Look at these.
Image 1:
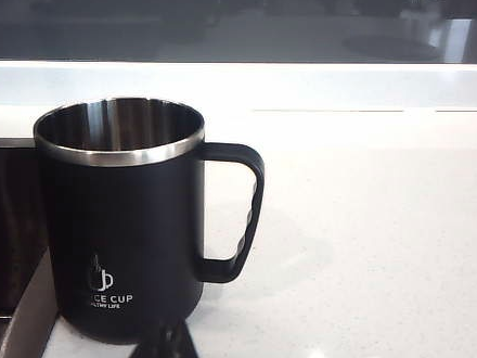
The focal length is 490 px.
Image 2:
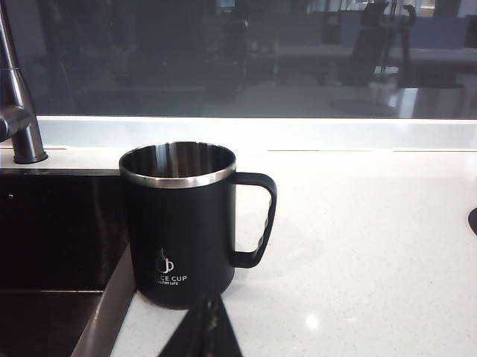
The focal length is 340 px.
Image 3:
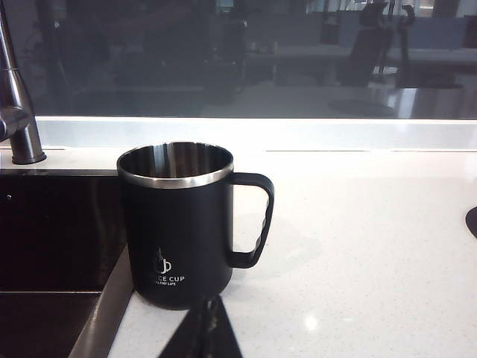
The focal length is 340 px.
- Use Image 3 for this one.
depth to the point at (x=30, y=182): 464 mm
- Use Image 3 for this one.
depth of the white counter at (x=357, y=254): 332 mm
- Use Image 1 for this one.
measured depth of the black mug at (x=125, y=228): 224 mm
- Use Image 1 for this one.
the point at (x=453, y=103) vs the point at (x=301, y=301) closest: The point at (x=301, y=301)
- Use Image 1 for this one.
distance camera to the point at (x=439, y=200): 422 mm
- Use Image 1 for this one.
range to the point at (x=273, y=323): 279 mm
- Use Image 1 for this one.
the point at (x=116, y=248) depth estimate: 228 mm
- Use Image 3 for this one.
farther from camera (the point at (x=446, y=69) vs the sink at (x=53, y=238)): The point at (x=446, y=69)
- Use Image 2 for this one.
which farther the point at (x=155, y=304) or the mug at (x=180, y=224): The point at (x=155, y=304)
